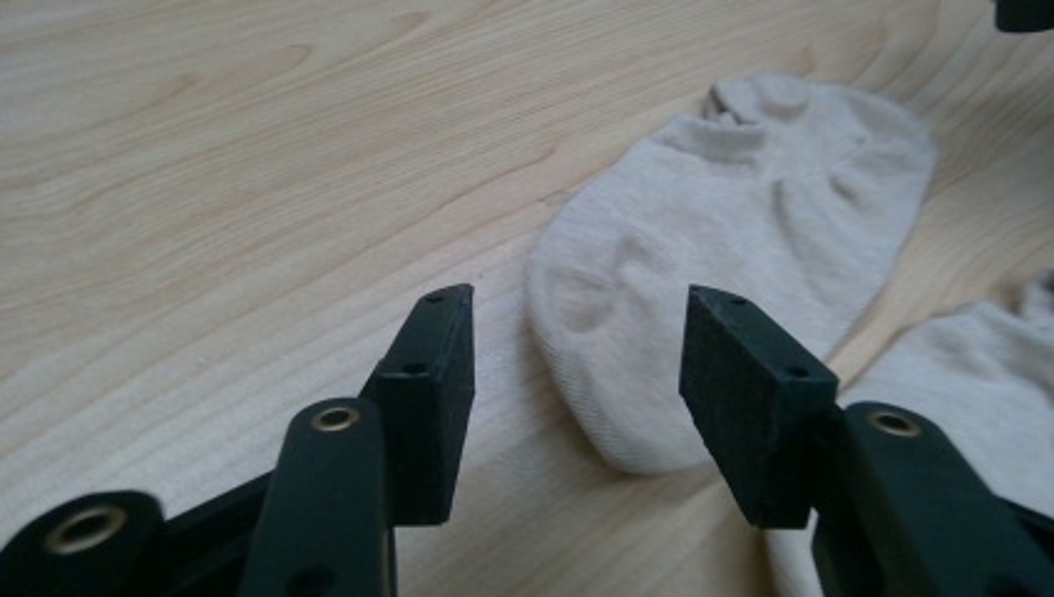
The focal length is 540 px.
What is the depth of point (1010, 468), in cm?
12.7
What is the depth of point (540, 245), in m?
0.145
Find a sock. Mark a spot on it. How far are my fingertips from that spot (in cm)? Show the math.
Where the fingertips would meet: pixel (576, 329), depth ≈ 11.2 cm
Sock: pixel (759, 202), depth ≈ 17.6 cm
Ahead = object depth − fingertip depth = 17.6 − 11.2 = 6.4 cm
Right of the fingertips ≈ 6.6 cm
Down from the fingertips ≈ -3.8 cm
Distance = √(ahead² + right² + down²) = √(6.4² + 6.6² + (-3.8)²) = 9.9 cm
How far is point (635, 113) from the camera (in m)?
0.196
